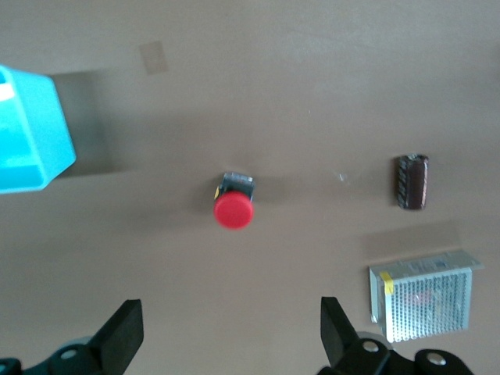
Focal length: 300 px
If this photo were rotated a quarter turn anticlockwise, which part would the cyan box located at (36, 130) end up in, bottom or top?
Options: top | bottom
bottom
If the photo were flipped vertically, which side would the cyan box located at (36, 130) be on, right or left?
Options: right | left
left
